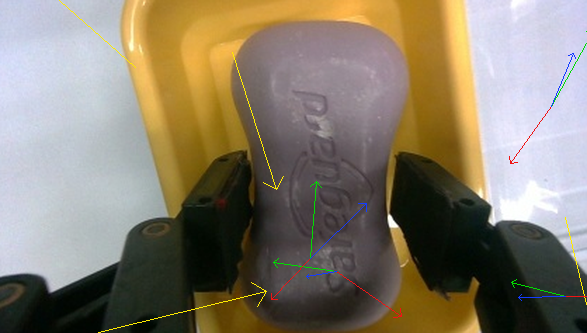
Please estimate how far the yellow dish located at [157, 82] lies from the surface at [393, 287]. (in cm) 8.3 cm
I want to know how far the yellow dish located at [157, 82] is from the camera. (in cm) 8.1 cm
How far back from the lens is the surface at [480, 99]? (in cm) 11.8 cm
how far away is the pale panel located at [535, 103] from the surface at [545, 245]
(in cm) 8.6 cm
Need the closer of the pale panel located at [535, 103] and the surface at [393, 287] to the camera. The surface at [393, 287]
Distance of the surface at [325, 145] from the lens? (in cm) 7.2 cm
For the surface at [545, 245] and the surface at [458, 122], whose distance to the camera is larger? The surface at [458, 122]
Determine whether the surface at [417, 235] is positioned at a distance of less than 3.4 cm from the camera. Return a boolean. False
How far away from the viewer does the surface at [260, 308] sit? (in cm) 7.8 cm
